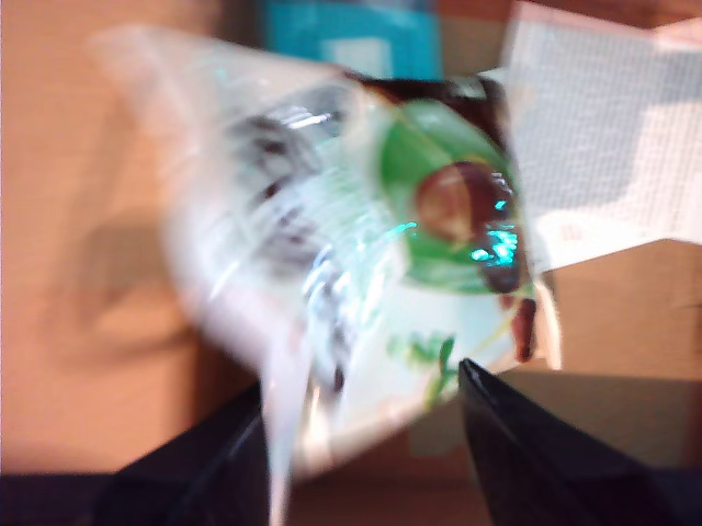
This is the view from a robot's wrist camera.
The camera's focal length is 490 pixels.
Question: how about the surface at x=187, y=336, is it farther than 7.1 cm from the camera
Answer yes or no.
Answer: Yes.

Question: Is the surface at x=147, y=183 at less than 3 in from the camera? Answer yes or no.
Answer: No.

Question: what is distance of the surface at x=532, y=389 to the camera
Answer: 19.4 cm.

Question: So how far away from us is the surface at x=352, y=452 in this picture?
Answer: 18.4 cm.

